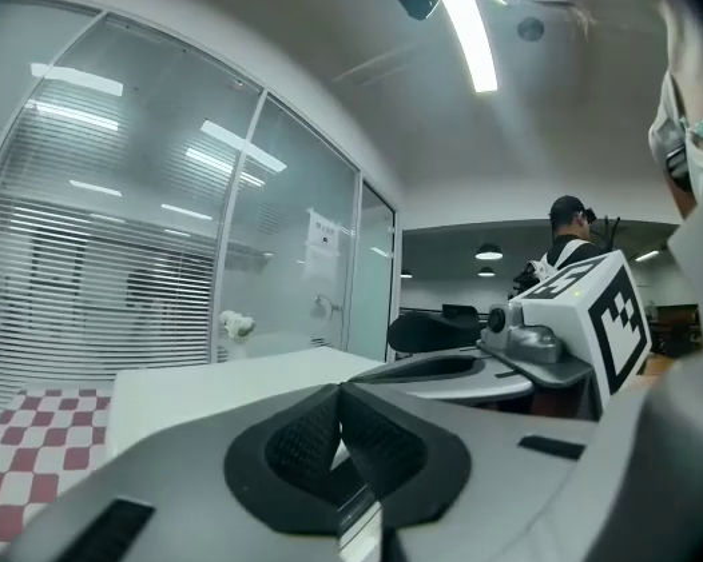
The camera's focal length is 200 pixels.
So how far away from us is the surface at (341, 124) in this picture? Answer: approximately 159 cm
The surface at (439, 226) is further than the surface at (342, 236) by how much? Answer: approximately 78 cm
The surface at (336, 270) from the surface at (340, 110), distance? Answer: approximately 155 cm
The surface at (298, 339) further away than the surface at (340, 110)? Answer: no
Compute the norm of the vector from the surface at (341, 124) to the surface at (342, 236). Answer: approximately 110 cm
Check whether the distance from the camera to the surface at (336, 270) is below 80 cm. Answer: no
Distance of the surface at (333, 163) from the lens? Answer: approximately 150 cm
